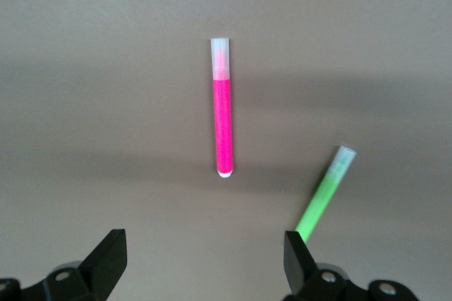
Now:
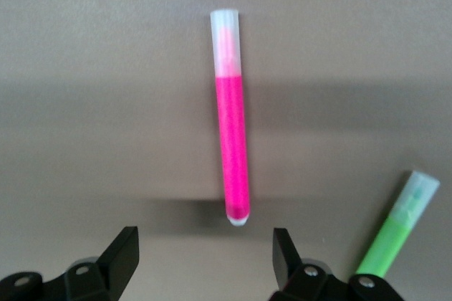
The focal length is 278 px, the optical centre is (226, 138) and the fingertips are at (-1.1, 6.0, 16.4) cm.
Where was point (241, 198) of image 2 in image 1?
[227, 161]
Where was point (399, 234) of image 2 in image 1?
[331, 187]
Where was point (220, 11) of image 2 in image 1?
[217, 39]
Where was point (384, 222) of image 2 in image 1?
[322, 180]
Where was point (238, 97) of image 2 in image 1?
[227, 92]
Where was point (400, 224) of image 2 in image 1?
[331, 181]
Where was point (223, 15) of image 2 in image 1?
[219, 42]
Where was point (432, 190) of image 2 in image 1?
[351, 157]
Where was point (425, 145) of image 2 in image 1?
[348, 128]
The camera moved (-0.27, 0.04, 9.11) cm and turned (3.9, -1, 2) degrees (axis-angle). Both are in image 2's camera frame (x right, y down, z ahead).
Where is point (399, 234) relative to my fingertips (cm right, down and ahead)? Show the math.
Same point in image 1: (331, 187)
Lens distortion: small
Corrected for the turn = (331, 187) rotated by (-3.9, 1, -2) degrees = (340, 203)
Disparity in x = 340 - 399 = -59 px
Pixels from centre = 340 - 226 = 114 px
Depth = (focal length × move right - pixels from centre × move ahead) / disparity = (278 × (-0.27) - 114 × 9.11) / (-59) = (-75.06 - 1038.54) / (-59) = -1113.6 / (-59) = 18.9 cm
Right of the camera ≈ 11.8 cm
Down from the camera ≈ 6.7 cm
From the fingertips = (right, down, depth) - fingertips = (11.8, 6.7, 18.9) - (-1.1, 6.0, 16.4) = (12.9, 0.7, 2.5) cm
Is that point where the fingertips would close? no
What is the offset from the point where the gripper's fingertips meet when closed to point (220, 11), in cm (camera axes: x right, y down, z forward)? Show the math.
Same point in image 1: (217, 39)
Lens distortion: small
Corrected for the turn = (217, 39) rotated by (-3.9, 1, -2) degrees = (219, 60)
Disparity in y = 60 - 11 = 49 px
Pixels from centre = 60 - 138 = -78 px
Depth = (focal length × move down - pixels from centre × move ahead) / disparity = (278 × 0.04 - (-78) × 9.11) / 49 = (11.12 - (-710.58)) / 49 = 721.7 / 49 = 14.7 cm
Right of the camera = (x - centre x) × depth / focal length = (220 - 226) × 14.7 / 278 = -0.3 cm
Down from the camera = (y - centre y) × depth / focal length = (11 - 138) × 14.7 / 278 = -6.7 cm
From the fingertips = (right, down, depth) - fingertips = (-0.3, -6.7, 14.7) - (-1.1, 6.0, 16.4) = (0.8, -12.7, -1.7) cm
Is that point where the fingertips would close? no
